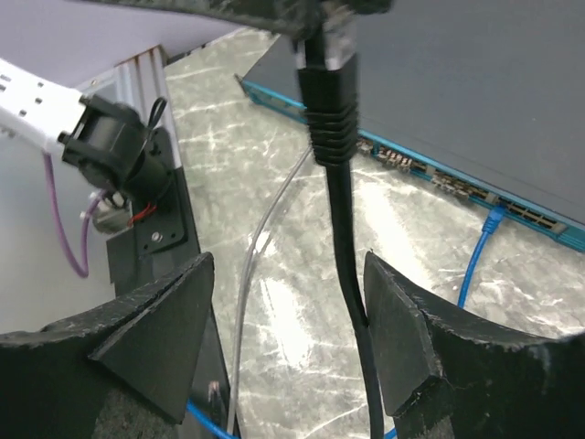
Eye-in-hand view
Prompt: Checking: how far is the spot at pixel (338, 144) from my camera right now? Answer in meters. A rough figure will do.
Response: Around 0.08 m

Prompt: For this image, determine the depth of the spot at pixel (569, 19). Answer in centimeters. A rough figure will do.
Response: Around 40 cm

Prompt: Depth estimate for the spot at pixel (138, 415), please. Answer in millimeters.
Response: Around 82 mm

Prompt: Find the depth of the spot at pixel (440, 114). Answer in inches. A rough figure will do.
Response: Around 16 in

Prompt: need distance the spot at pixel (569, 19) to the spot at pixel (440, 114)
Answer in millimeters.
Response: Around 185 mm

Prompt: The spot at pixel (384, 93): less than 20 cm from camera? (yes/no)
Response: No

